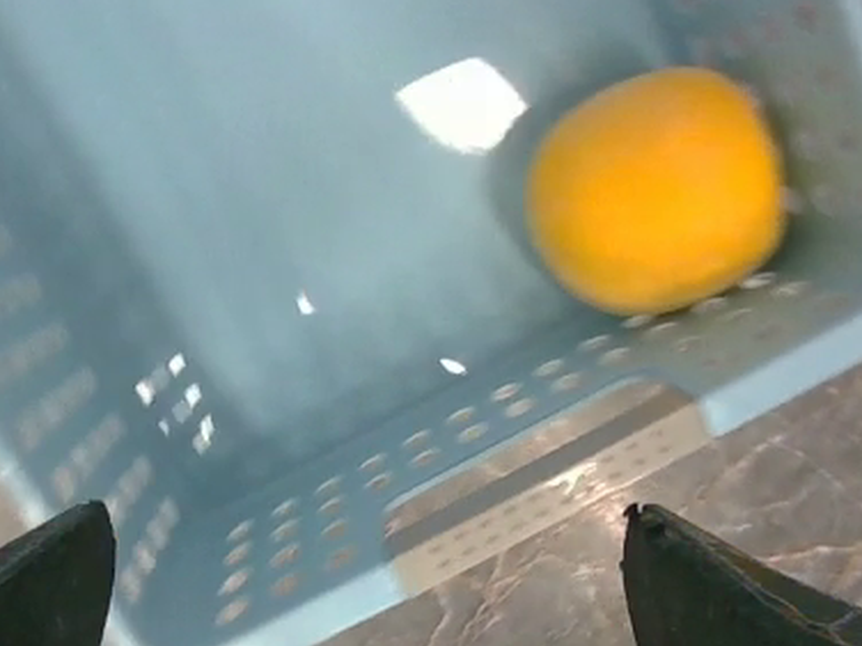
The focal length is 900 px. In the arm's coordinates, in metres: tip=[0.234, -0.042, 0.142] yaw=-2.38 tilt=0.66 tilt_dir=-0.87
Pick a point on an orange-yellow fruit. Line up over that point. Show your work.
Orange-yellow fruit: pixel (656, 191)
Going straight down, the gripper lands at: (347, 370)
Error right in the image: about 0.073 m
Error up in the image: about 0.053 m
Image right, in the arm's axes = (cos(yaw), sin(yaw)) = (cos(-2.38), sin(-2.38)) = (-0.724, -0.690)
Image up, in the arm's axes = (-sin(yaw), cos(yaw)) = (0.690, -0.724)
Move = error right * image right + error up * image up = 0.073 * (-0.724, -0.690) + 0.053 * (0.690, -0.724) = (-0.016, -0.089) m
Goal = tip + move = (0.234, -0.042) + (-0.016, -0.089) = (0.218, -0.131) m
Distance to move = sqrt((-0.016)^2 + (-0.089)^2) = 0.090 m
Lined up to begin with (within 0.02 m)? 0.090 >= 0.02, so no
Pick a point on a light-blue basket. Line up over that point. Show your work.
Light-blue basket: pixel (104, 207)
Going straight down, the gripper lands at: (347, 370)
Error right in the image: about -0.071 m
Error up in the image: about 0.050 m
Image right, in the arm's axes = (cos(yaw), sin(yaw)) = (cos(-2.38), sin(-2.38)) = (-0.724, -0.690)
Image up, in the arm's axes = (-sin(yaw), cos(yaw)) = (0.690, -0.724)
Move = error right * image right + error up * image up = -0.071 * (-0.724, -0.690) + 0.050 * (0.690, -0.724) = (0.086, 0.013) m
Goal = tip + move = (0.234, -0.042) + (0.086, 0.013) = (0.320, -0.029) m
Distance to move = sqrt(0.086^2 + 0.013^2) = 0.087 m
Lined up to begin with (within 0.02 m)? 0.087 >= 0.02, so no
